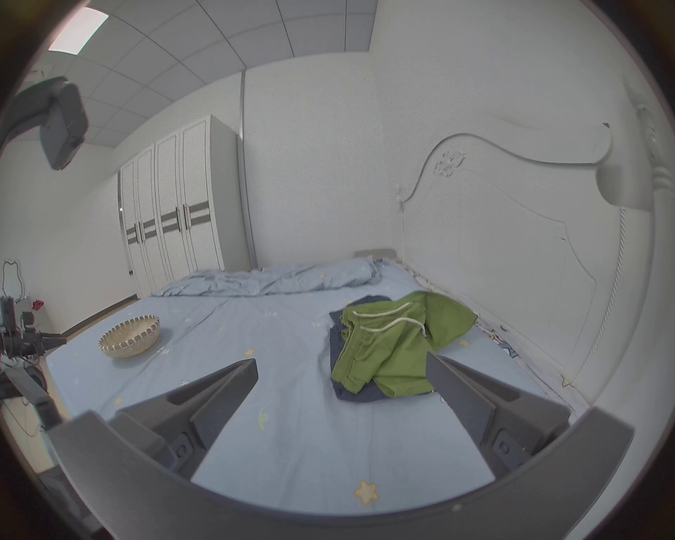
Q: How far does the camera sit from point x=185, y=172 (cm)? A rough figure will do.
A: 126 centimetres
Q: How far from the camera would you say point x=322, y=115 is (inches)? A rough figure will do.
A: 62 inches
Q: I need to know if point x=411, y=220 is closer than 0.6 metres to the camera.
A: no
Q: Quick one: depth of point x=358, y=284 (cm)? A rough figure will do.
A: 94 centimetres
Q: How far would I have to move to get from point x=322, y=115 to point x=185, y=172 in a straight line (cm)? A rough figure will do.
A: 149 centimetres
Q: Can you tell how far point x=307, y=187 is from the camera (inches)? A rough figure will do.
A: 71 inches
